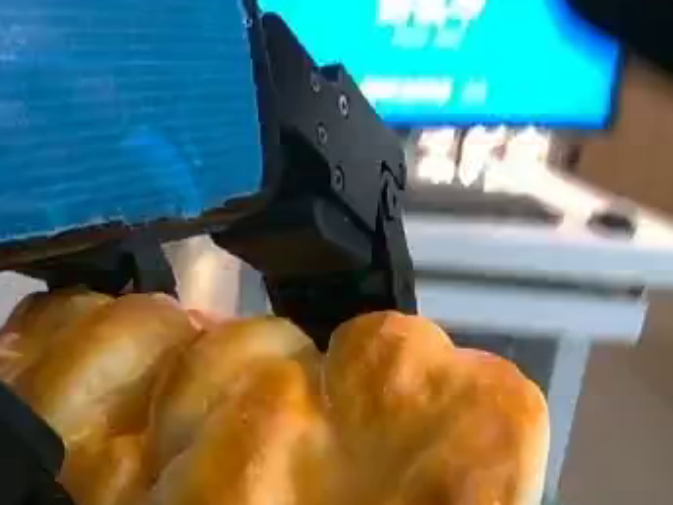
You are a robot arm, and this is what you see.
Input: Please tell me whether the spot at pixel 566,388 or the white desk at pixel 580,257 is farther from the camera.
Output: The spot at pixel 566,388 is more distant.
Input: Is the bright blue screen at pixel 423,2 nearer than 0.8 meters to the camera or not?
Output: No
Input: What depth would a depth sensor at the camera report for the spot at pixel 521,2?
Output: Roughly 1.147 meters.
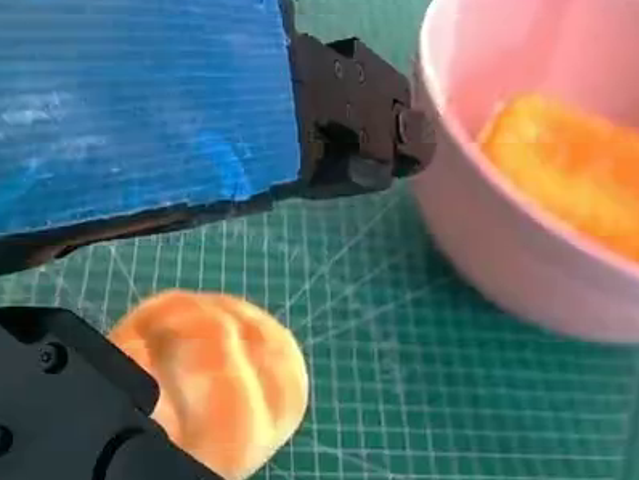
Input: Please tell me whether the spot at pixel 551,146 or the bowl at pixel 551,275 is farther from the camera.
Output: The spot at pixel 551,146 is more distant.
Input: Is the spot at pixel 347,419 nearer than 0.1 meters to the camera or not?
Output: No
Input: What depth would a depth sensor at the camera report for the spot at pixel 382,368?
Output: Roughly 0.263 meters.
